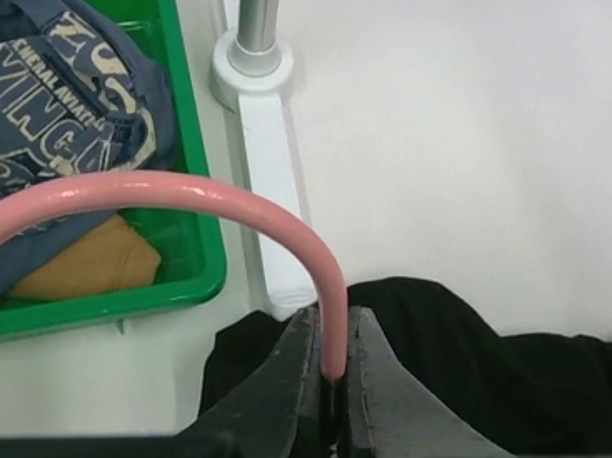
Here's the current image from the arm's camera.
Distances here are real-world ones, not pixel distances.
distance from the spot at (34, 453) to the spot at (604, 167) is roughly 496 mm
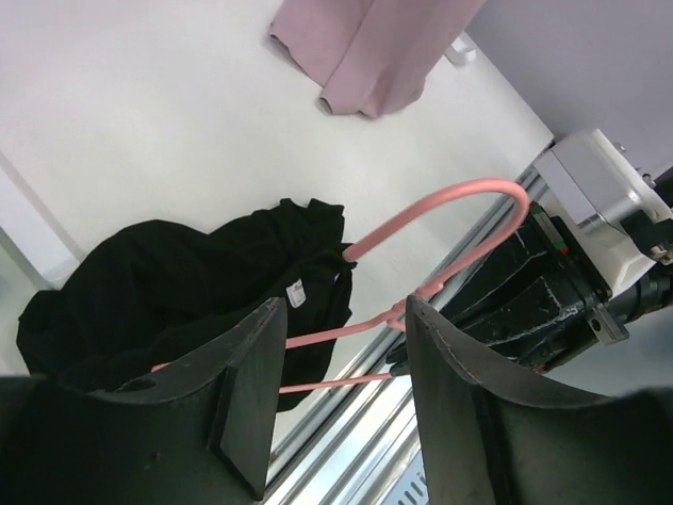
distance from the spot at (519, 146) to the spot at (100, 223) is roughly 598 mm
